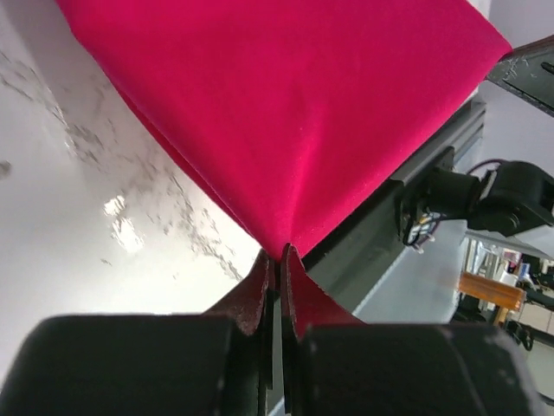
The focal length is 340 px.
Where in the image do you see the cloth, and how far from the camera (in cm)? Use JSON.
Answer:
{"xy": [295, 113], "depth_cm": 14.9}

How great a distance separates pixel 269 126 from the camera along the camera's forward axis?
14.0cm

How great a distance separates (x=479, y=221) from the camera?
16.91 inches

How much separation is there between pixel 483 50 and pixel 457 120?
0.428 m

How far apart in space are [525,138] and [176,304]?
2.420ft

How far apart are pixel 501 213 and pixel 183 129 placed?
409 mm

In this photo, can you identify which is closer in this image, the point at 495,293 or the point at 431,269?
the point at 431,269

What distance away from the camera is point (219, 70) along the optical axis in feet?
0.450

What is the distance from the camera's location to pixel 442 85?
191 millimetres

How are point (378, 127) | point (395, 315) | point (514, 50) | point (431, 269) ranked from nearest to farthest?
point (378, 127) → point (514, 50) → point (395, 315) → point (431, 269)

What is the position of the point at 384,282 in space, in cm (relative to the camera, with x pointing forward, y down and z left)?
(48.0, 10.4, -14.6)

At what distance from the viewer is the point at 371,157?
16.6 centimetres

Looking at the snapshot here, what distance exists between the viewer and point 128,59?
12.3cm

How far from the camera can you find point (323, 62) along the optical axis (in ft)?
0.542

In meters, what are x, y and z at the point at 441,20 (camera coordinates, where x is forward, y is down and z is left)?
(0.201, -0.113, -0.096)

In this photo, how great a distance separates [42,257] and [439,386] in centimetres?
17.2

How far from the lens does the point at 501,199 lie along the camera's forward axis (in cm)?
39.7

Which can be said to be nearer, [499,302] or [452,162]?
[452,162]
